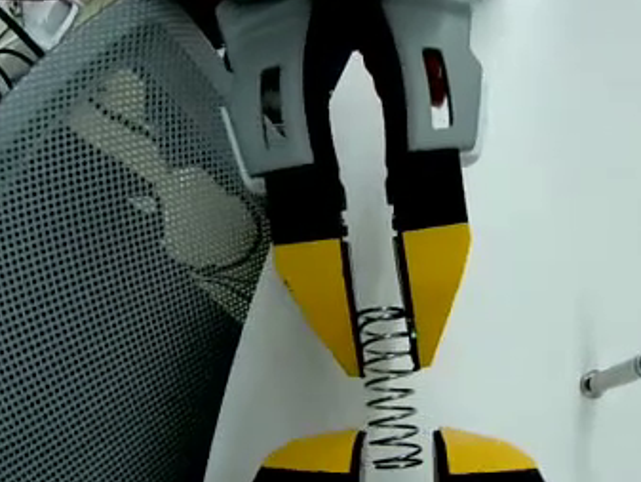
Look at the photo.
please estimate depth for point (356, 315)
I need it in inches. about 4.6 inches
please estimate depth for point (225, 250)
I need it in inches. about 10.3 inches
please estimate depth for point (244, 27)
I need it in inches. about 4.5 inches
